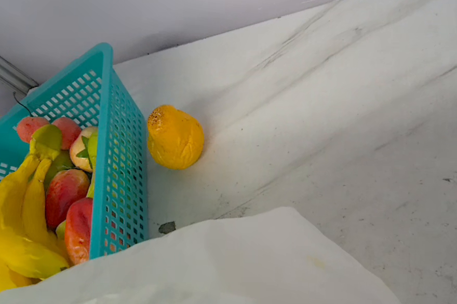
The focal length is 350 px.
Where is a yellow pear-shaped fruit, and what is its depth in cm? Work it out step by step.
Position in the image: (174, 128)
Opposite edges: (147, 126), (201, 152)
Size in the image = sqrt((201 - 147)^2 + (152 - 126)^2) = 60 px
True size: about 6.6 cm
Depth = focal length * true size / size in the image = 350 * 6.6 / 60 = 38.5 cm
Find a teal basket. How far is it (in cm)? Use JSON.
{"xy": [84, 93], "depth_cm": 48.3}
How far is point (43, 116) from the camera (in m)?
0.51
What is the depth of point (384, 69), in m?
0.34
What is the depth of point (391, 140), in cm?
30.3
